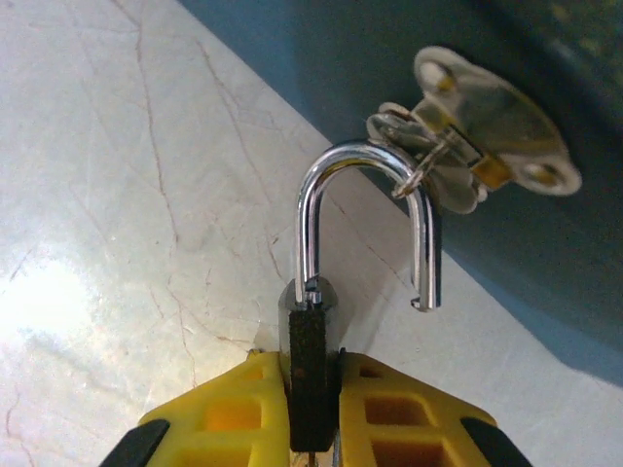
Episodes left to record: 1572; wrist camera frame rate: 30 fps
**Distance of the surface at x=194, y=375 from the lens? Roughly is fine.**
10 centimetres.

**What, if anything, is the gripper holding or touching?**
The gripper is holding the body of an open padlock.

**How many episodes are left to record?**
1572 episodes

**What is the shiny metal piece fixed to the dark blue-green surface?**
A metal latch

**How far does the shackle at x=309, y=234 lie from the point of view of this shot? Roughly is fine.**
8 centimetres.

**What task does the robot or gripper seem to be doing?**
Putting on or removing a padlock

